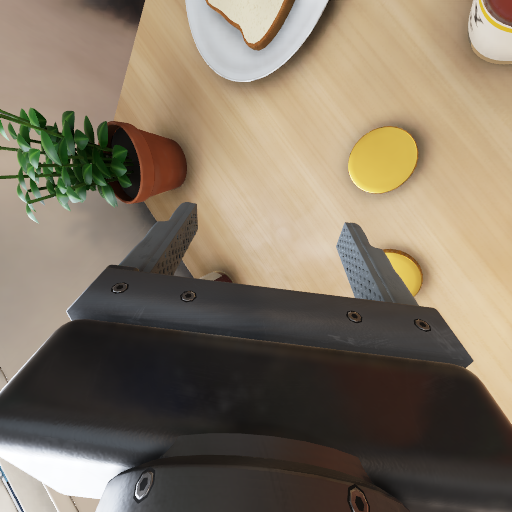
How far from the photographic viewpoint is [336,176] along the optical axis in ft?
0.91

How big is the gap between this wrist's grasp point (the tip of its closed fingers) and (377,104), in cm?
18.6

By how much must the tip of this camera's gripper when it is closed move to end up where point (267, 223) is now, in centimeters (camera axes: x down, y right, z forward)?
(-2.7, 0.8, 19.0)

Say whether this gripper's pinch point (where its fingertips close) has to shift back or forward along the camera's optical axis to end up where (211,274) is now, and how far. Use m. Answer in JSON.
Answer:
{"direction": "forward", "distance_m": 0.260}

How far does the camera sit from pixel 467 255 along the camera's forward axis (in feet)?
0.76

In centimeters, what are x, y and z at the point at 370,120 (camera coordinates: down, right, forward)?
(-13.8, 11.7, 24.3)

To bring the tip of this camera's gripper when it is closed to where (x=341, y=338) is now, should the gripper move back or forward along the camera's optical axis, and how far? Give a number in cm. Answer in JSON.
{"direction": "back", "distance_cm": 9.7}

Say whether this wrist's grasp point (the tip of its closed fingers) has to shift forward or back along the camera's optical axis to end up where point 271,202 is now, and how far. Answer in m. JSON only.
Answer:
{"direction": "forward", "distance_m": 0.176}

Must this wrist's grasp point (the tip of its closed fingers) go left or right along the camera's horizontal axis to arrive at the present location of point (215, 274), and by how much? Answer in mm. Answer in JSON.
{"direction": "left", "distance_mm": 80}

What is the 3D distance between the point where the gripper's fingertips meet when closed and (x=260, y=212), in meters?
0.20

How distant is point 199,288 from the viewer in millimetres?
75

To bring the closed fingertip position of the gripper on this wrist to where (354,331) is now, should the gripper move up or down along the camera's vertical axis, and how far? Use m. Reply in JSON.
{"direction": "down", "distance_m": 0.042}

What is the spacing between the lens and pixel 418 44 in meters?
0.21

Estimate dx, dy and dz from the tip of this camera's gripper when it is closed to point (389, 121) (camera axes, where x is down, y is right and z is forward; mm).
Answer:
(-112, 123, 73)

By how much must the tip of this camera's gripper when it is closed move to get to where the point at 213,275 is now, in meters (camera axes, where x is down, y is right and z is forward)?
(0.055, -0.083, 0.256)

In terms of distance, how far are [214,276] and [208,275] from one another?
0.01 metres

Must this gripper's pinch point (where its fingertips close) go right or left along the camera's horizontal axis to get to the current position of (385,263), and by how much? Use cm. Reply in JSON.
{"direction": "right", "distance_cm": 5.7}

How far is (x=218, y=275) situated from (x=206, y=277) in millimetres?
21

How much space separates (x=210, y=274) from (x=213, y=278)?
17 millimetres

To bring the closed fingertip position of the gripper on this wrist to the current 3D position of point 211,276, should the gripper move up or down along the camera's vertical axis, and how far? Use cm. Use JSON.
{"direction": "down", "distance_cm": 5.6}
